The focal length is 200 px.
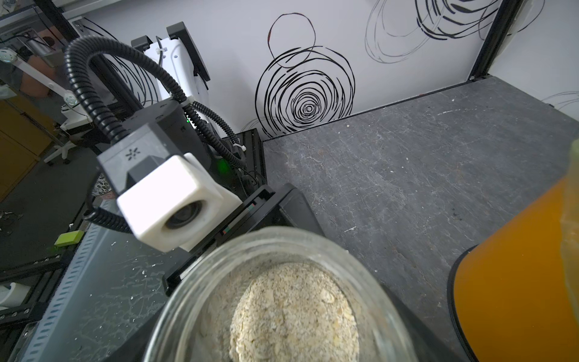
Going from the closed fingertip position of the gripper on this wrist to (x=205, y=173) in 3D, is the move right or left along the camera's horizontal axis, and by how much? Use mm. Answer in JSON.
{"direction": "left", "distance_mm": 39}

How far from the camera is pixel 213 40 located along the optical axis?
0.492 m

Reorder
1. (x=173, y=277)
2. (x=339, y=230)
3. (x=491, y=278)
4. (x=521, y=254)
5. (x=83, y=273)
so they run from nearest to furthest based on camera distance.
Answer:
(x=173, y=277) < (x=521, y=254) < (x=491, y=278) < (x=339, y=230) < (x=83, y=273)

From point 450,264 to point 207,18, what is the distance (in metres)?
0.665

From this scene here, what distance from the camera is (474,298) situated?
253 mm

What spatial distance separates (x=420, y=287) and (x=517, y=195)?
26.0 cm

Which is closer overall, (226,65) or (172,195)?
(172,195)

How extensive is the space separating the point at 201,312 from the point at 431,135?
602 millimetres

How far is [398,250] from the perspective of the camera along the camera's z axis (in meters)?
0.362

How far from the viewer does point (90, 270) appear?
1.560 ft

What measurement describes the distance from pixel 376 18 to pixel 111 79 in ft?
2.201

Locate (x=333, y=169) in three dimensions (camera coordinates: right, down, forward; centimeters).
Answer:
(12.5, -2.5, 50.6)

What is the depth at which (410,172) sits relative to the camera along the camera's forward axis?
453 millimetres

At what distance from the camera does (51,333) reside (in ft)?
1.332

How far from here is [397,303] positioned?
0.080 metres

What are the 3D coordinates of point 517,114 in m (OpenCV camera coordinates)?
(0.565, -0.148, 0.487)

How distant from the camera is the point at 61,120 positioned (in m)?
1.053

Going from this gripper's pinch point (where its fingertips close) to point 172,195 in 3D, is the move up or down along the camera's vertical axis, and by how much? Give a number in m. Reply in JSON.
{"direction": "up", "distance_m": 0.045}

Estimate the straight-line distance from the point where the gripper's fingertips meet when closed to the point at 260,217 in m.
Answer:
0.052

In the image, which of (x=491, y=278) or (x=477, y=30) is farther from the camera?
(x=477, y=30)

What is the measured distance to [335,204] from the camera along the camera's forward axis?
0.444 m

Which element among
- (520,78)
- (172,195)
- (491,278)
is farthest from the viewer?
(520,78)

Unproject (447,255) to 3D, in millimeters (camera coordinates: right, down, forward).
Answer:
(277, 119, 342)

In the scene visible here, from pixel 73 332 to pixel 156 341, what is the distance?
0.548 meters

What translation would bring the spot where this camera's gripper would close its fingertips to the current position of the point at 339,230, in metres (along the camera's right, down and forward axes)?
(0.113, 0.043, 0.313)

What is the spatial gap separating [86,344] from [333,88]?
793 mm

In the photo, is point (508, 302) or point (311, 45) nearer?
point (508, 302)
